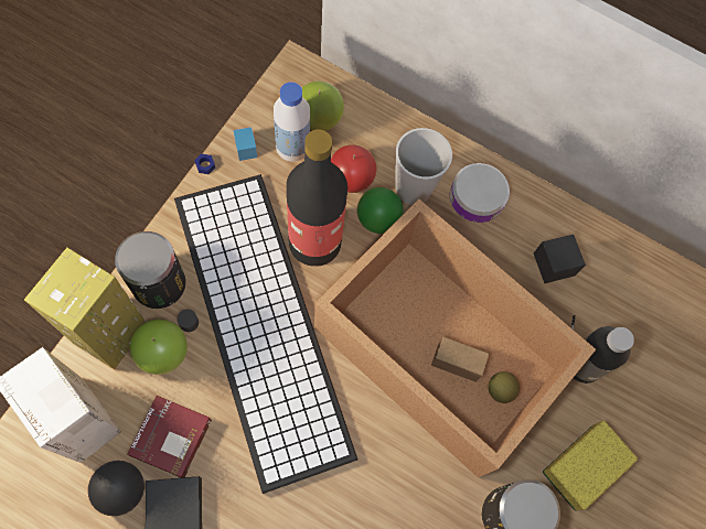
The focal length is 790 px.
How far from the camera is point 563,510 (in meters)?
1.04

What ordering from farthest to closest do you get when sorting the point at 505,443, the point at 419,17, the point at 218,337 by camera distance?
the point at 419,17, the point at 218,337, the point at 505,443

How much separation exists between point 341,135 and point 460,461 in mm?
514

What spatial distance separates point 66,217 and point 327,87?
45.80 inches

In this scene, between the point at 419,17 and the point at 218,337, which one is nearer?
the point at 218,337

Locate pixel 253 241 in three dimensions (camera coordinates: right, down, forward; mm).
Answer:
(-141, -32, 1129)

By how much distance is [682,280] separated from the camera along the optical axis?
1.17 m

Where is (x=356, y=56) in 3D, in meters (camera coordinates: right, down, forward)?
(0.007, -0.375, 1.431)

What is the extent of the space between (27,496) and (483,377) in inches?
24.11

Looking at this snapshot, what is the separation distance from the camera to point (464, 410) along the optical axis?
1078mm

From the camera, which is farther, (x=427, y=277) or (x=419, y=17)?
(x=419, y=17)

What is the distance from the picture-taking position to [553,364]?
1095 mm

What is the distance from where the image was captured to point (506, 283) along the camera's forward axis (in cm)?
102.0

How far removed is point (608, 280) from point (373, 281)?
1.144 feet

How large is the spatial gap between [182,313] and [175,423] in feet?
0.49

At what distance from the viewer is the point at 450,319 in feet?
3.68

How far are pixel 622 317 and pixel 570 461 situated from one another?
238mm

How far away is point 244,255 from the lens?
112.2 cm

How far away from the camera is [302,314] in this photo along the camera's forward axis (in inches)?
43.31

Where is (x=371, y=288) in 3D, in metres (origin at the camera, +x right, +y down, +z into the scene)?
(0.026, 0.034, 1.130)

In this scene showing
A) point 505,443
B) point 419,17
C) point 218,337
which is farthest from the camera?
point 419,17

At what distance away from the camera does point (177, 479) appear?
100.6 cm

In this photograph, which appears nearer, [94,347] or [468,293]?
[94,347]
